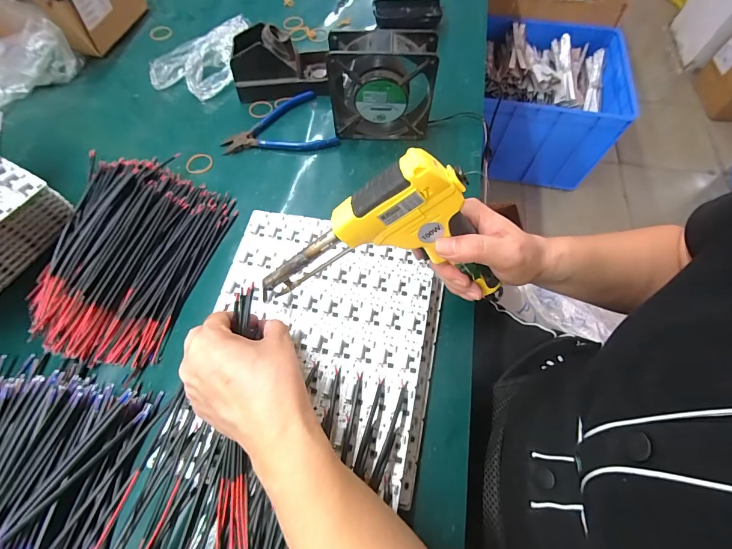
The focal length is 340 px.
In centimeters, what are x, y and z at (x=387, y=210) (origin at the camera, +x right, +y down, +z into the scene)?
(1.5, -4.3, 22.9)

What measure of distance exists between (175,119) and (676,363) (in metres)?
0.613

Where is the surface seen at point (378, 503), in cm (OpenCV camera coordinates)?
(0.8, 15.0, 22.5)

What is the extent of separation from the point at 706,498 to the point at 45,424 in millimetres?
426

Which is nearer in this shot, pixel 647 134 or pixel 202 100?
pixel 202 100

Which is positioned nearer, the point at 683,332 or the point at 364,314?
the point at 683,332

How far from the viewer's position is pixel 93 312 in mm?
334

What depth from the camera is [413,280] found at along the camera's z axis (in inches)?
13.14

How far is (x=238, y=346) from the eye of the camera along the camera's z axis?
231 millimetres

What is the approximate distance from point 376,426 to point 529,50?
1.669m

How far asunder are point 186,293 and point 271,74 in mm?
325

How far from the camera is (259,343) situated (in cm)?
24.2

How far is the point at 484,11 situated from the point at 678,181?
1.525 m

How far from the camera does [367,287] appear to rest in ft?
1.083

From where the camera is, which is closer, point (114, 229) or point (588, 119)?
point (114, 229)

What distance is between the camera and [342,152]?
0.457 meters

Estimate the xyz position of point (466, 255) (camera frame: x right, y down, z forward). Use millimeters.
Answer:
(71, -13, 244)

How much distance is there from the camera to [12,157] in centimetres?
47.8

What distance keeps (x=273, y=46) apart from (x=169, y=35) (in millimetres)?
277

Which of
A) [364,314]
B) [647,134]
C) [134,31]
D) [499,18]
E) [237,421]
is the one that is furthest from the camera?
[647,134]

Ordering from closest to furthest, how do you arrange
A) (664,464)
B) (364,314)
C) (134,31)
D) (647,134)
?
(664,464) → (364,314) → (134,31) → (647,134)

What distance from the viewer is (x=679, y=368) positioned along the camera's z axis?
17.9cm

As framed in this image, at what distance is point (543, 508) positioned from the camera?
0.854 ft
